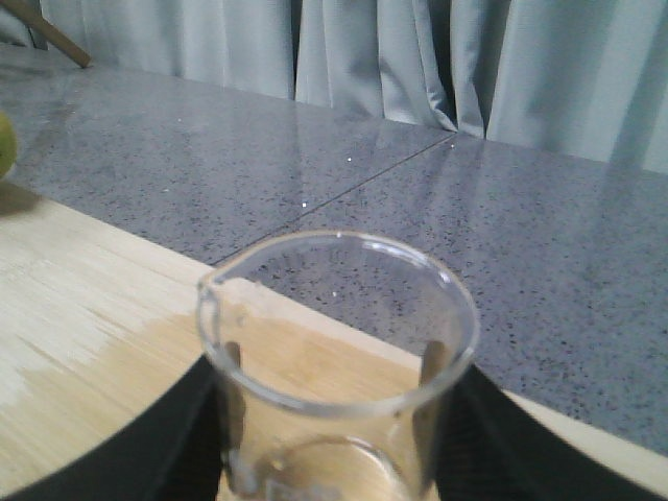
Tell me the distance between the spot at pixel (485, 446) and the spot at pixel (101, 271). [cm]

approx 17.9 centimetres

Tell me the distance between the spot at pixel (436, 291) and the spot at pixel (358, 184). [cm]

approx 24.3 centimetres

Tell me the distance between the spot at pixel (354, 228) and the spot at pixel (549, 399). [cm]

approx 14.9 centimetres

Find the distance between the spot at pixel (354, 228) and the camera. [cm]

That's 30.0 centimetres.

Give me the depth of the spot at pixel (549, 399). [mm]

The camera is 181 millimetres from the spot at pixel (549, 399).

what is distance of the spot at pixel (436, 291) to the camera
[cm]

About 12.8 centimetres.

